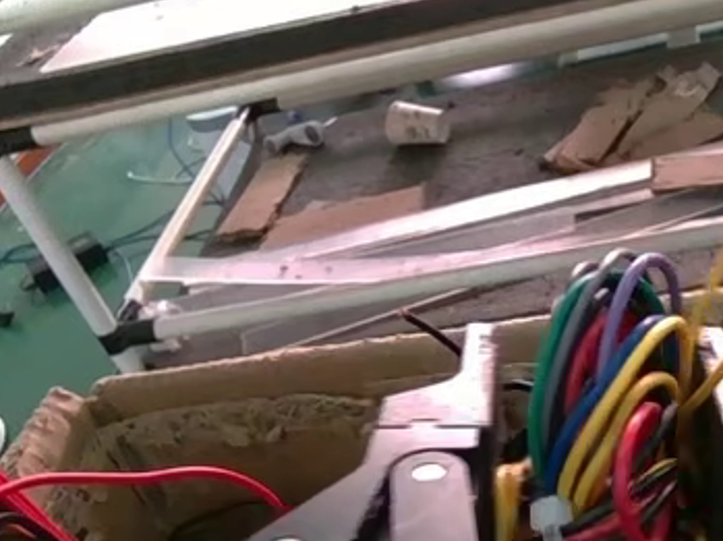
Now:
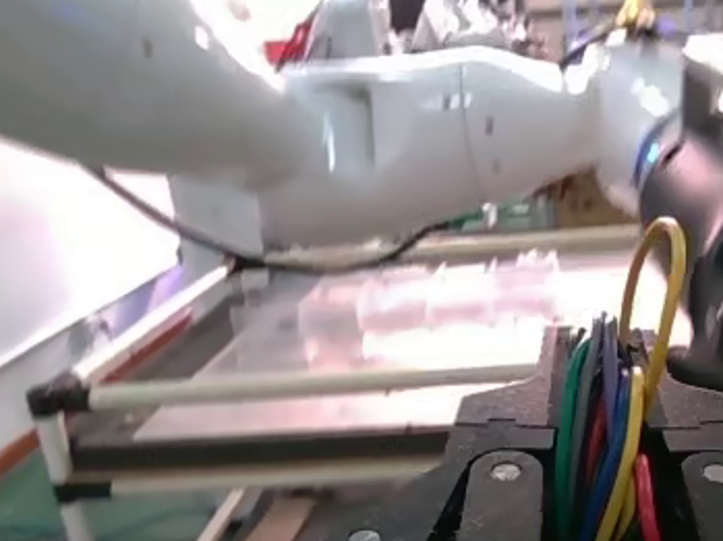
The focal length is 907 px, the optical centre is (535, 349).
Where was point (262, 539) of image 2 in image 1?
[252, 201]
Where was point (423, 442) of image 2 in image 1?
[380, 25]
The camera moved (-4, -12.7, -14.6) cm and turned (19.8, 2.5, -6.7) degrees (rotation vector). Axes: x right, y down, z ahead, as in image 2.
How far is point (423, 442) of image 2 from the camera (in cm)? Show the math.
Match in image 1: (380, 25)
Lens distortion: small
Without the rotation = (380, 25) rotated by (-19.8, -2.5, 6.7) degrees = (369, 333)
Shift in y = 333 - 442 = -109 px
Pixels from centre = 333 - 349 = -16 px
Depth = (focal length * move down - pixels from centre * move ahead) / shift = (907 * (-12.7) - (-16) * (-14.6)) / (-109) = (-11518.9 - 233.6) / (-109) = -11752.5 / (-109) = 107.8 cm
